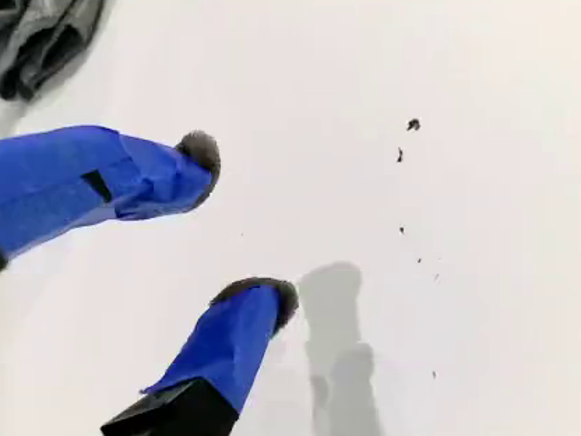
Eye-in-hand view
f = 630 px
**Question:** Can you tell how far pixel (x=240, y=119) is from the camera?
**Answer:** ~21.3cm

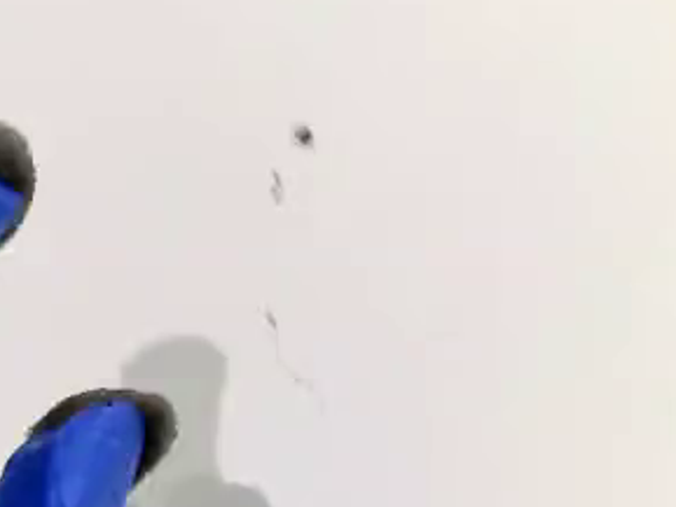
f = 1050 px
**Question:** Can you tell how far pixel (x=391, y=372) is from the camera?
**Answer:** ~15.2cm

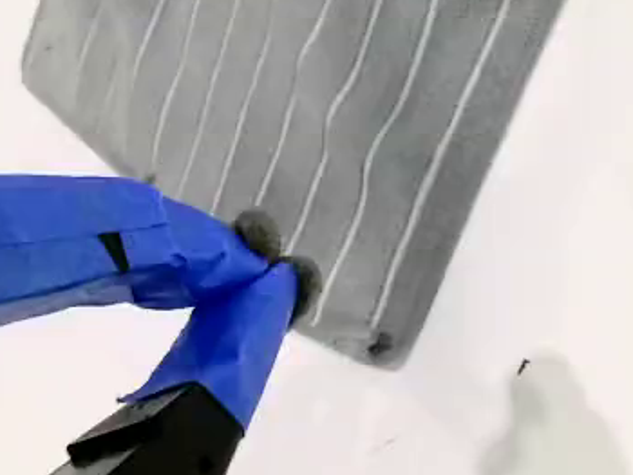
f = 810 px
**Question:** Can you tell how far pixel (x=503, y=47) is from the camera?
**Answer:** ~24.7cm

